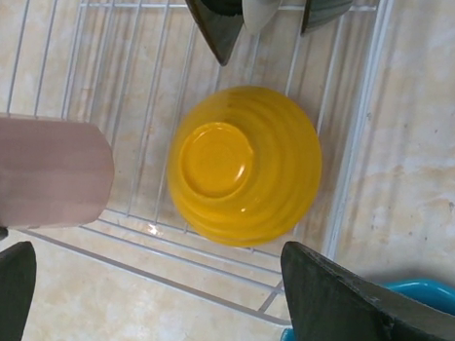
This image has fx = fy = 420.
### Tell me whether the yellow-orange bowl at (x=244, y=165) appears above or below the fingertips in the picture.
In the picture, the yellow-orange bowl at (x=244, y=165) is above the fingertips.

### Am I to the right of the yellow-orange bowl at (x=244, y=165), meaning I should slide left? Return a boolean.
false

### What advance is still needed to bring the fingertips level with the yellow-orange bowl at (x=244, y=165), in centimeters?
11.6 cm ahead.

